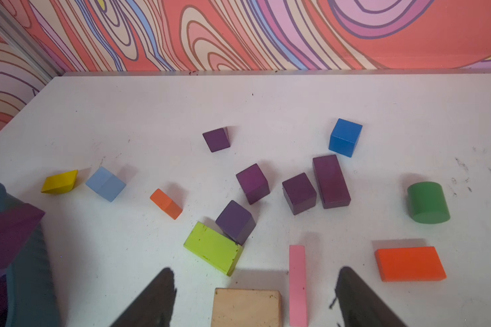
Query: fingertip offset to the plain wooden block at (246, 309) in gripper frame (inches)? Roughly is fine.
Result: left 0, down 5, forward 2
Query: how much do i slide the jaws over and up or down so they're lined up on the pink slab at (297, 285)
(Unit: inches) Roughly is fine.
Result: right 1, down 4
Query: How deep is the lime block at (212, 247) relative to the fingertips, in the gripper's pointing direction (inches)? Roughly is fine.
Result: 5
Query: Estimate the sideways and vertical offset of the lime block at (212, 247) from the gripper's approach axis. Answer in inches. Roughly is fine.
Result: left 2, down 4
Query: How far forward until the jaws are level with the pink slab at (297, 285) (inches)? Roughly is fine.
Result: 3
